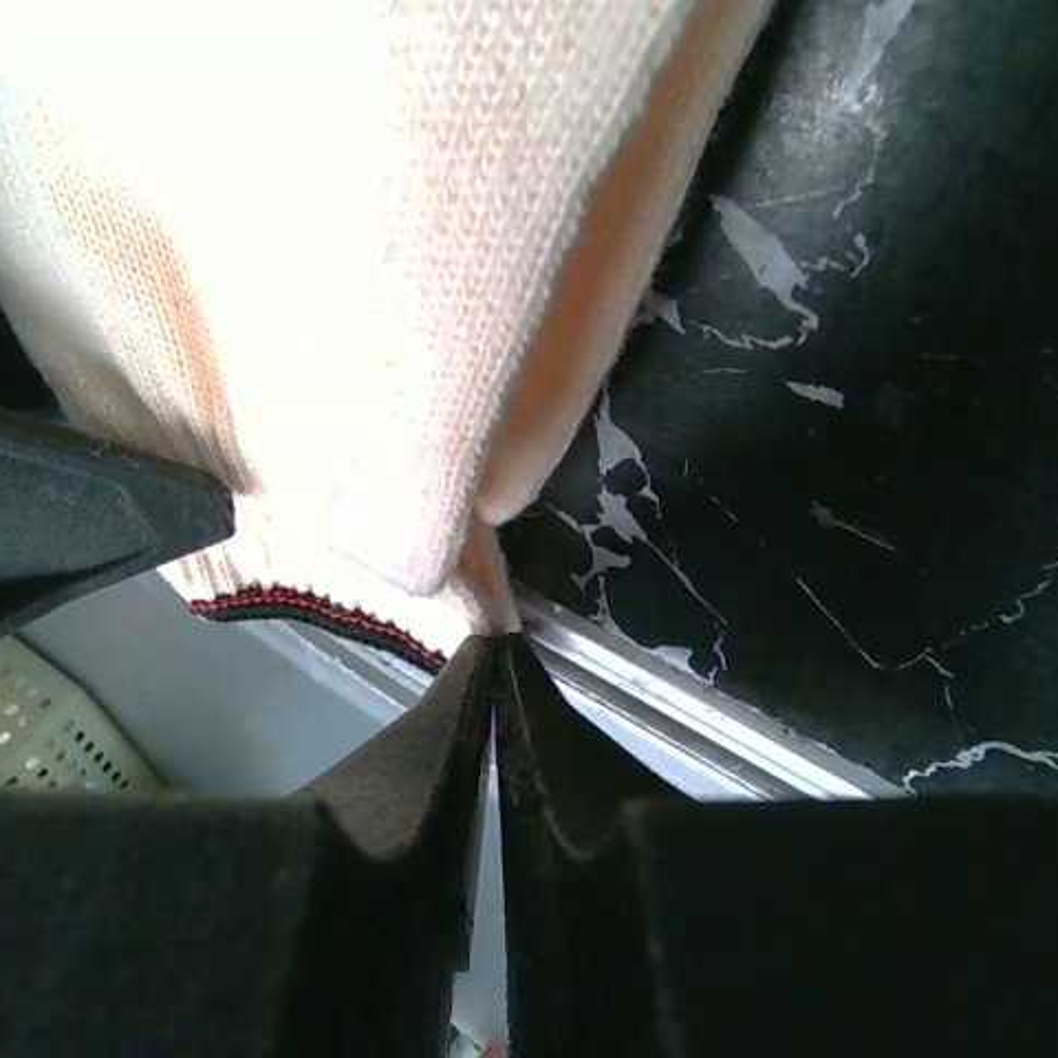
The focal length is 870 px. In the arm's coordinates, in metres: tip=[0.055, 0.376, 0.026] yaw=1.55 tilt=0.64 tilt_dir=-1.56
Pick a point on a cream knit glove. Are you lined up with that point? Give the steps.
Cream knit glove: pixel (320, 252)
Where the gripper would land if lowered vertically: (541, 601)
Error right in the picture: about -0.021 m
Error up in the picture: about 0.072 m
Picture right, in the arm's axes = (cos(yaw), sin(yaw)) = (cos(1.55), sin(1.55)) = (0.021, 1.000)
Picture up, in the arm's axes = (-sin(yaw), cos(yaw)) = (-1.000, 0.021)
Move = error right * picture right + error up * picture up = -0.021 * (0.021, 1.000) + 0.072 * (-1.000, 0.021) = (-0.072, -0.019) m
Goal = tip + move = (0.055, 0.376) + (-0.072, -0.019) = (-0.017, 0.357) m
Distance to move = sqrt((-0.072)^2 + (-0.019)^2) = 0.074 m
Lined up (within 0.02 m)? 0.074 >= 0.02, so no
